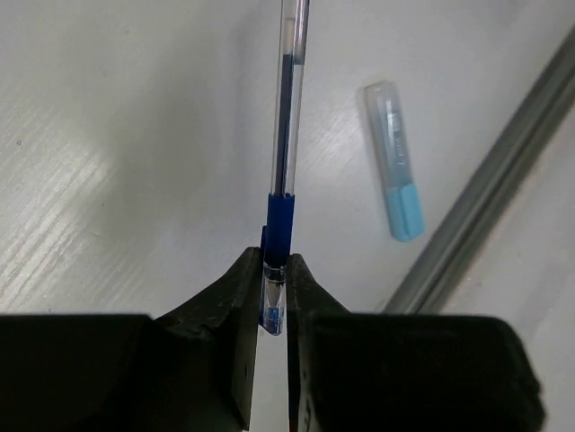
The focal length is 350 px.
Can you tell how far the thin blue pen at pixel <286, 162> is from the camera, in mm?
Answer: 129mm.
So how far away from us is the point at <542, 318> in this picture, in mm?
Answer: 380mm.
Can you tell how far the point at <53, 151> is from the camera, in mm?
Answer: 180mm.
Report the depth value at the point at <324, 275>. Give it in mm.
Answer: 260mm.
Give me the depth of the point at <268, 347>. Give it in mm.
Answer: 251mm.
How far does the camera sit from the point at <3, 224>, in mm?
Answer: 177mm.
So how far away from us is the point at <310, 94> in this picture, in mm?
Answer: 231mm.
